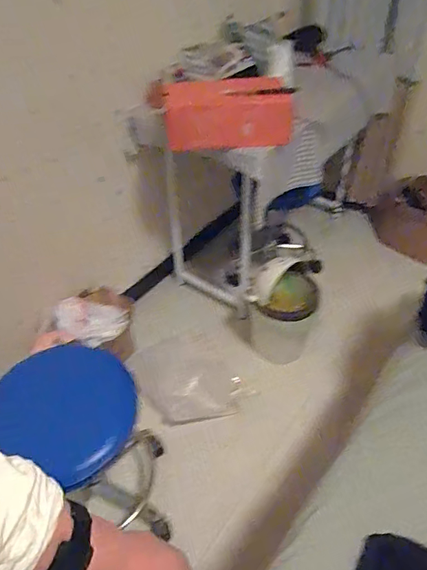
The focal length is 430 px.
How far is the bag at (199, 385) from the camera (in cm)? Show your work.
Endpoints: (157, 343), (220, 417)
Physical size ≈ 34.1 cm
Size in pixels = √((220 − 157)² + (417 − 343)²) = 97 px
Depth = focal length × physical size ÷ size in pixels = 430 × 34.1 ÷ 97 = 151.2 cm
